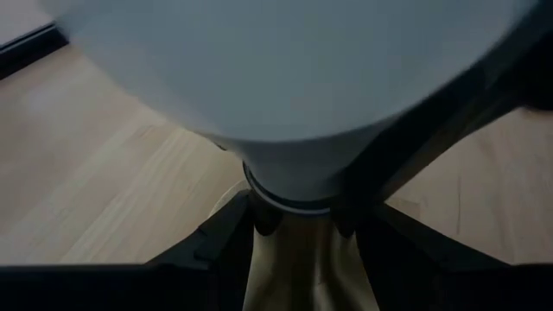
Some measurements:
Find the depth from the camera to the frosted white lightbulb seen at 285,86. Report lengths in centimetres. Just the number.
4.6
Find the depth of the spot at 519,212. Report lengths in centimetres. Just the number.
15.3
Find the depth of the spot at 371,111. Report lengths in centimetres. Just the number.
4.7
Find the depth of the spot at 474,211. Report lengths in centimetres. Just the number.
15.6
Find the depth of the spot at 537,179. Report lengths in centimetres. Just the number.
16.2
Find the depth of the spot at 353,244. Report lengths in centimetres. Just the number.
11.9
